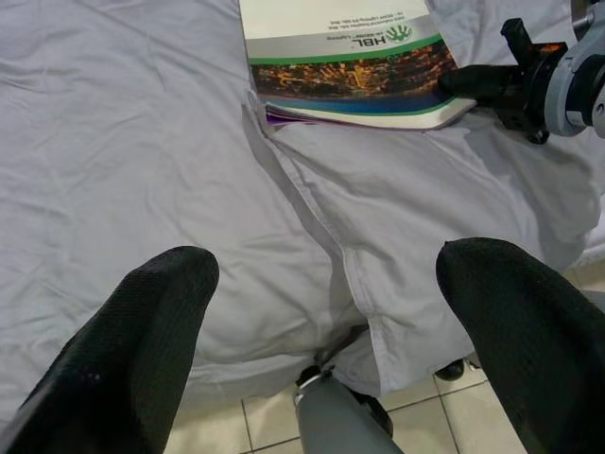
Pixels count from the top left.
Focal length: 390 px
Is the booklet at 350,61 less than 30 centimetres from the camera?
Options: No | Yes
No
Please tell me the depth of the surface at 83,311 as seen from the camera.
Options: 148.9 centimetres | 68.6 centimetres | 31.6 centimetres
31.6 centimetres
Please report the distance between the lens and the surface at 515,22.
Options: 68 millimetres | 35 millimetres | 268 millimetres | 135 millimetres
268 millimetres
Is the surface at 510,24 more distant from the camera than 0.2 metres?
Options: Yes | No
Yes
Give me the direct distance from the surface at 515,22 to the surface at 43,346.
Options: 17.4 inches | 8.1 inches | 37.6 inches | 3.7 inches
17.4 inches
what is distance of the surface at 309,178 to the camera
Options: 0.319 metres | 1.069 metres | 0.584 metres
0.319 metres
